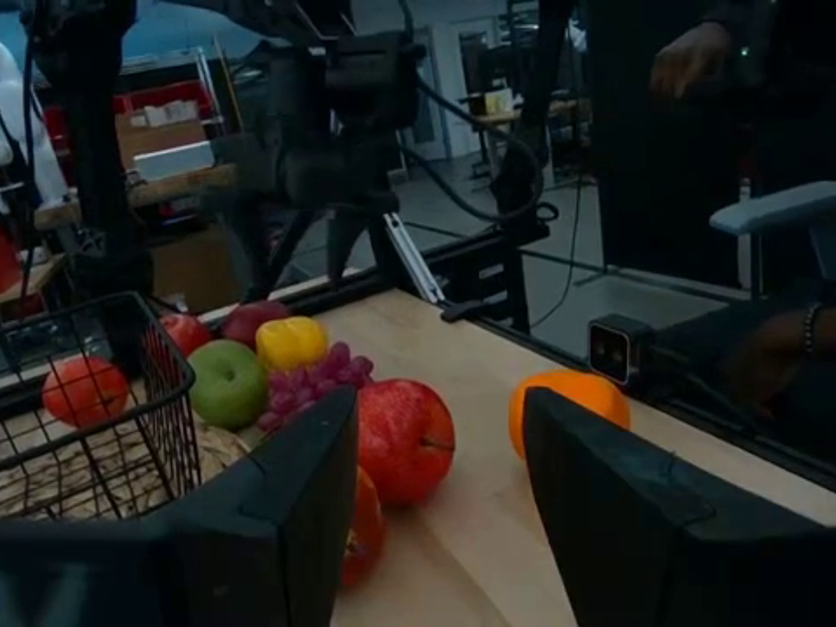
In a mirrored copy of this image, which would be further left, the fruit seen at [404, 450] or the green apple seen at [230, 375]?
the fruit

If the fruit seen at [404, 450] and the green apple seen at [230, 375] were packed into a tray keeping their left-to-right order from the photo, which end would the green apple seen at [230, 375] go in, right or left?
left

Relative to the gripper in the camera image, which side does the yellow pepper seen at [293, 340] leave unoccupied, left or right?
right

